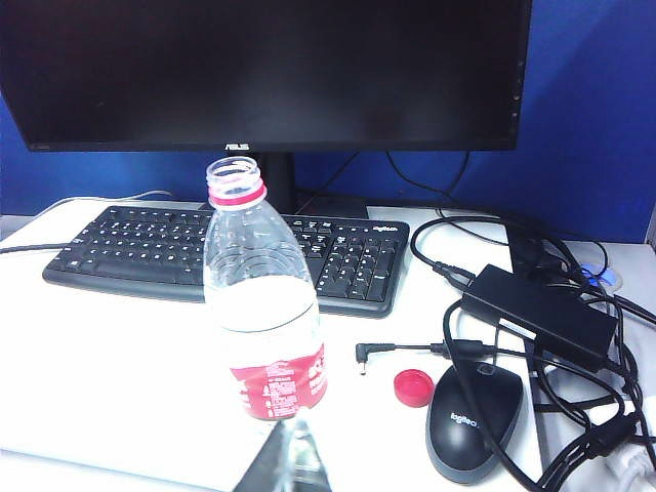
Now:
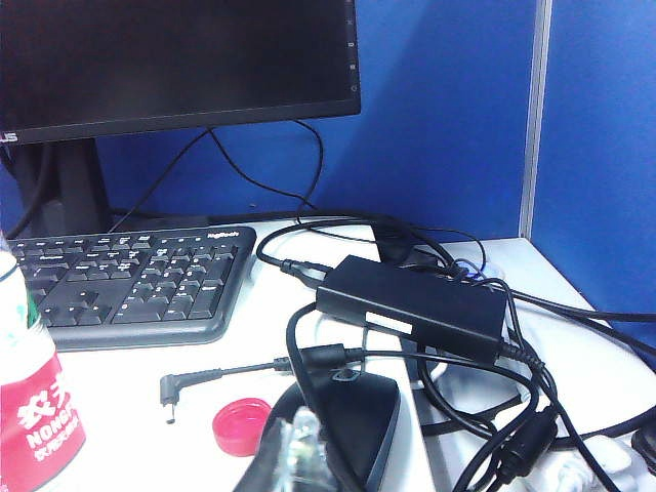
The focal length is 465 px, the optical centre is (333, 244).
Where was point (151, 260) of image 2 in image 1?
[334, 246]
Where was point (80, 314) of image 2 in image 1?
hidden
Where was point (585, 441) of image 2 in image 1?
[653, 442]
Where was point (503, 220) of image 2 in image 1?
[631, 227]
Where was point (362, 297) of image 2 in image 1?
[498, 306]
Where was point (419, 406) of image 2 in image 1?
[533, 391]
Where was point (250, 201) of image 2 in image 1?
[400, 189]
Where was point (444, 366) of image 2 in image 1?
[556, 365]
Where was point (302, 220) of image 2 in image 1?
[444, 213]
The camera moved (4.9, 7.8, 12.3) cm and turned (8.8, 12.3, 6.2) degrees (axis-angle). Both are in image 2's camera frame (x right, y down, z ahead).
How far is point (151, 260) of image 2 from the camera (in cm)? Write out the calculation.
In image 1: (334, 246)
Lens distortion: small
With the camera's turn undone = (334, 246) rotated by (-8.8, -12.3, -6.2) degrees = (236, 324)
Disparity in x = 236 − 151 = 85 px
Pixels from centre = 236 − 333 = -97 px
Depth = (focal length × move right − pixels from centre × move ahead) ÷ disparity = (465 × 4.9 − (-97) × 12.3) ÷ 85 = (2278.5 − (-1193.1)) ÷ 85 = 3471.6 ÷ 85 = 40.8 cm
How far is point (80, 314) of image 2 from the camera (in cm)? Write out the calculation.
In image 1: hidden, so can't triangulate
Depth by eye ≈ 35.8 cm
